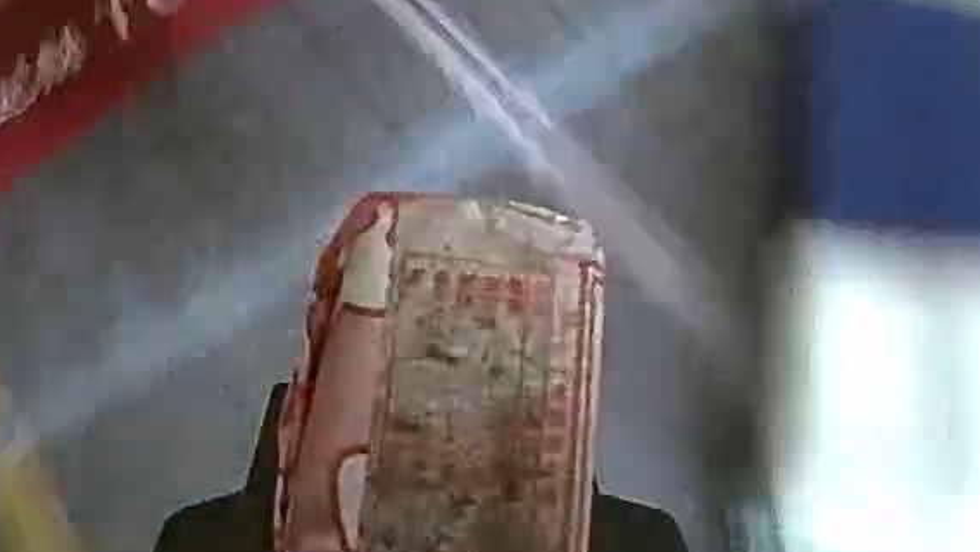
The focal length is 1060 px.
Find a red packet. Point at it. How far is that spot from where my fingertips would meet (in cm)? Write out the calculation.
Where the fingertips would meet: pixel (431, 440), depth ≈ 12.9 cm
Red packet: pixel (440, 413), depth ≈ 7.9 cm
Forward = object depth − fingertip depth = 7.9 − 12.9 = -5.0 cm
Right of the fingertips ≈ 0.0 cm
Down from the fingertips ≈ -1.6 cm
Distance = √(forward² + right² + down²) = √((-5.0)² + 0.0² + (-1.6)²) = 5.2 cm
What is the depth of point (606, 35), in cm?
19.5
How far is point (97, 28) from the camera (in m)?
0.182
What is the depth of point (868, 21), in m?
0.169
